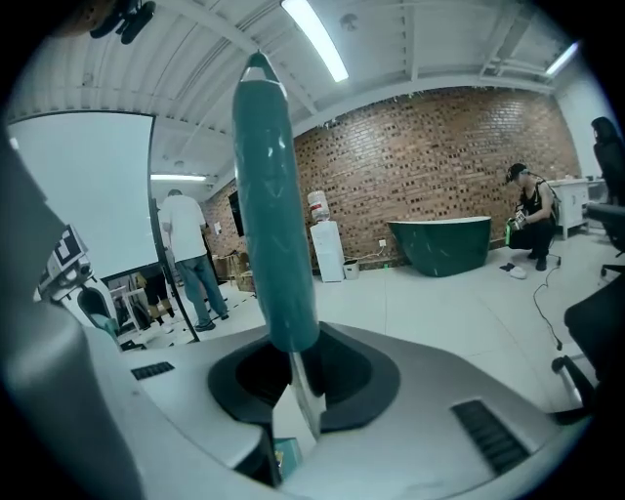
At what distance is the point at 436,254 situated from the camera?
1.164 metres

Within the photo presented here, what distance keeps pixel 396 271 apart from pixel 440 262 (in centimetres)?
58.7

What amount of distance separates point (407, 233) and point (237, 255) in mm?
3088

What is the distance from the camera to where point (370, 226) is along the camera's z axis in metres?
1.923

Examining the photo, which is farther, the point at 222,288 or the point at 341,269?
the point at 222,288

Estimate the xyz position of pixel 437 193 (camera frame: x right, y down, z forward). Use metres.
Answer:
(1.605, -0.679, 1.440)

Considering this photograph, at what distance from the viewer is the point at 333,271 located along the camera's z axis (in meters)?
1.926

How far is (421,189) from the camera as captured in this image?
1.528m

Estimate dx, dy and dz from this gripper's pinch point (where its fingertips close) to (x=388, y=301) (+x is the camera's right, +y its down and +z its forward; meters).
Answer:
(0.696, 0.419, 1.062)

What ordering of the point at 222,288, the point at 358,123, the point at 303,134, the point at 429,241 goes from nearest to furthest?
the point at 429,241 < the point at 358,123 < the point at 303,134 < the point at 222,288

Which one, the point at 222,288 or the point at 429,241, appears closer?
the point at 429,241

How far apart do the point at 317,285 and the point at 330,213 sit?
1062 millimetres

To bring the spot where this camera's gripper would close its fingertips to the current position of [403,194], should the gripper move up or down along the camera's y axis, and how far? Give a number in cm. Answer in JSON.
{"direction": "up", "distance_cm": 73.5}

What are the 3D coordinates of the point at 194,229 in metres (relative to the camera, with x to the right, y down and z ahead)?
(-1.262, -0.207, 1.365)

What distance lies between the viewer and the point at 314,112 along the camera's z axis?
1.827m

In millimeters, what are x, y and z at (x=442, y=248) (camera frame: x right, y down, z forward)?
(1259, 6, 1116)

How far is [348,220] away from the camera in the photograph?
204.6 centimetres

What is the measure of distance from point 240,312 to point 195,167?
3093 millimetres

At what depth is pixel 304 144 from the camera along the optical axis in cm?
206.3

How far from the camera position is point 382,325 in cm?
89.9

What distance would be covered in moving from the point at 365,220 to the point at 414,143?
1.246 metres

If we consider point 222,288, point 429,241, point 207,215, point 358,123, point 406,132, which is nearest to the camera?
point 429,241

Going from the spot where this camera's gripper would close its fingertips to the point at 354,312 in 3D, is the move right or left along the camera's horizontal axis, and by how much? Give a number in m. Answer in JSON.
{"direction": "right", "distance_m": 0.389}

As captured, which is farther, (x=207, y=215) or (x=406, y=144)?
(x=207, y=215)

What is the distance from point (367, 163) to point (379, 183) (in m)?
0.314

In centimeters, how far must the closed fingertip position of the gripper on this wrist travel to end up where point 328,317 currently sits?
121.6

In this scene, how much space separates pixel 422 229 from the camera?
1.173m
